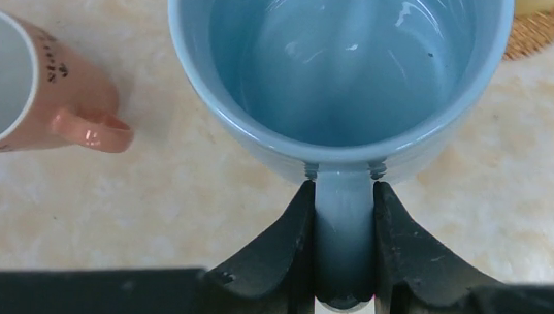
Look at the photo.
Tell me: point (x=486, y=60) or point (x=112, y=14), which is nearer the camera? point (x=486, y=60)
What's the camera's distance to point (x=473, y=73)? 10.9 cm
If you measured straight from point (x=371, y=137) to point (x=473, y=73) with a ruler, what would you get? 5.1 cm
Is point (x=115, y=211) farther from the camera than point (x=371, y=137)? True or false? true
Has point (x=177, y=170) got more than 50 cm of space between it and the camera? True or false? false
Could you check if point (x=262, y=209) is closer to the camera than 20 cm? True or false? false
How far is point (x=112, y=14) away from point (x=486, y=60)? 26.9 cm
